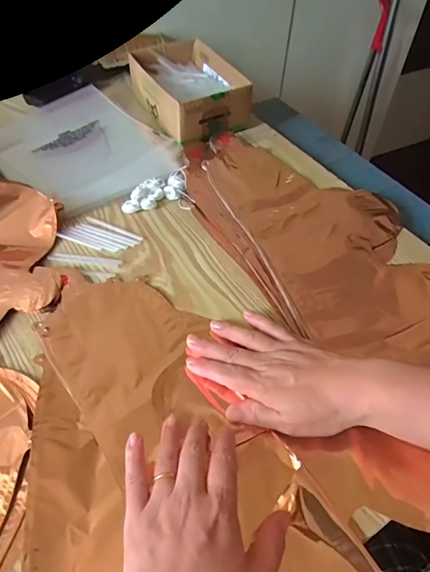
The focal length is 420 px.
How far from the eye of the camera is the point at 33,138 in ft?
2.076

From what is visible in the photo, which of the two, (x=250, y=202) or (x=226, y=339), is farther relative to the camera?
(x=250, y=202)

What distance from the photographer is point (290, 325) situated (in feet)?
1.424

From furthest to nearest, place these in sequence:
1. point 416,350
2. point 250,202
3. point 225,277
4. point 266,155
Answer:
point 266,155
point 250,202
point 225,277
point 416,350

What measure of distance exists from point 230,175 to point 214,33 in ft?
2.186

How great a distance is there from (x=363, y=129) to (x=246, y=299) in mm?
1044

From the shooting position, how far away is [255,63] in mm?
1082

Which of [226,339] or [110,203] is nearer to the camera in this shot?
[226,339]

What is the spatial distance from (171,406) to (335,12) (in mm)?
1188

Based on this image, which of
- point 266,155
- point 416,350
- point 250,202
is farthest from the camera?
point 266,155

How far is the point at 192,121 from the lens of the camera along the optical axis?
2.031 ft

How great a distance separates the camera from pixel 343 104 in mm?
1293

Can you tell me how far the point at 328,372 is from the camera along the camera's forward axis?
0.343 meters

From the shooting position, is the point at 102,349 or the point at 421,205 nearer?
the point at 102,349

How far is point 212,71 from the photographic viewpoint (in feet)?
2.323

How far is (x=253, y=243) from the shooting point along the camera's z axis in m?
0.509

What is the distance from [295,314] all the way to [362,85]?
103.8cm

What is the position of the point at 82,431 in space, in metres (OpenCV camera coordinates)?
(-0.112, 0.123, 0.358)

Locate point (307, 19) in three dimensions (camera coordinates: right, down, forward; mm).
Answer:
(258, -745, 1187)

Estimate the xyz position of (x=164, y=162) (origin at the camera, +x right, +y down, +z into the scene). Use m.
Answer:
(-0.073, -0.178, 0.612)

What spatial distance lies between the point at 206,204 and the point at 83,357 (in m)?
0.257

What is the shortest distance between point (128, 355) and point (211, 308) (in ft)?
0.326

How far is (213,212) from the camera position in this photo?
0.547m
